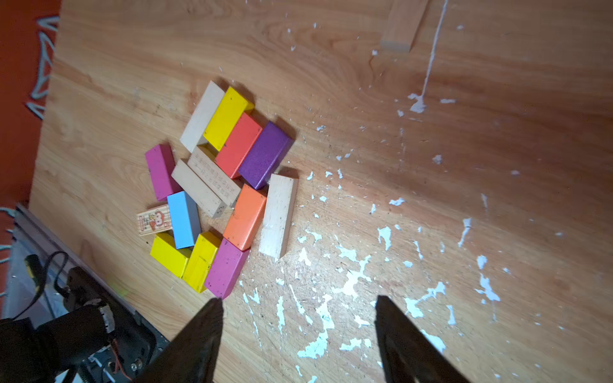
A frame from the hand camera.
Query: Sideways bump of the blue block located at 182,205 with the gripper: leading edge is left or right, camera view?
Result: left
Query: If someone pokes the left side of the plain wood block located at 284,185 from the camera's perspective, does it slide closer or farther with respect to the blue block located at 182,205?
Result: farther
